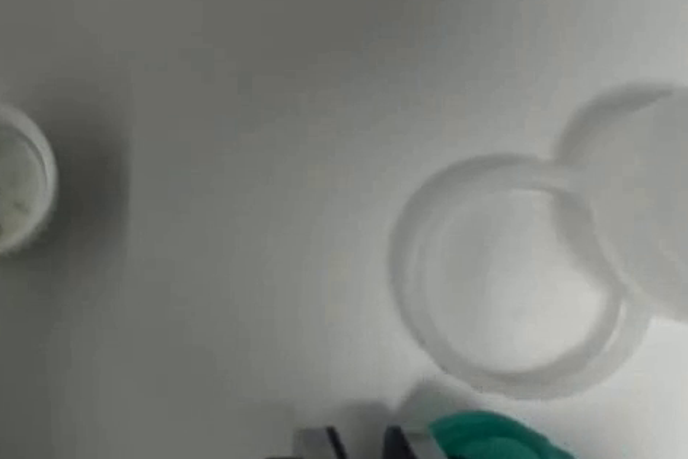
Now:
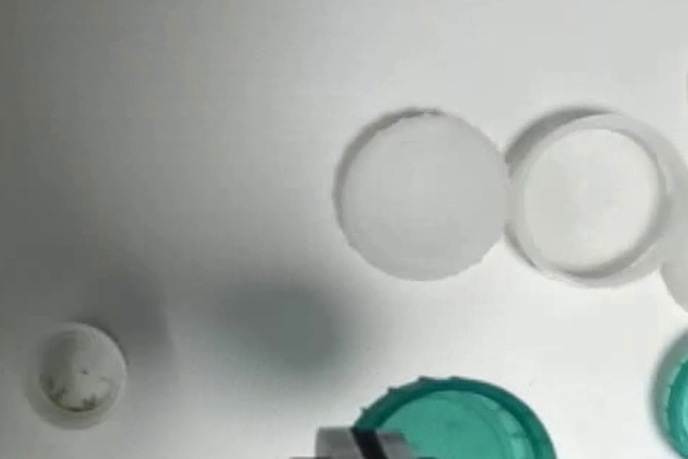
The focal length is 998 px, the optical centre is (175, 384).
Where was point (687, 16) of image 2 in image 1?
out of view
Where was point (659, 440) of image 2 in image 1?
out of view
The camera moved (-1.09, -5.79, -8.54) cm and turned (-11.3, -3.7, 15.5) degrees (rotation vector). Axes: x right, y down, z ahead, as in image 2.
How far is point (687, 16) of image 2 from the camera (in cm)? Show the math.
Match in image 1: out of view, so can't triangulate
Depth ≈ 23.5 cm
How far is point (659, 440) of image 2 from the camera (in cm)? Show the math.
Match in image 1: out of view, so can't triangulate
Depth ≈ 25.0 cm
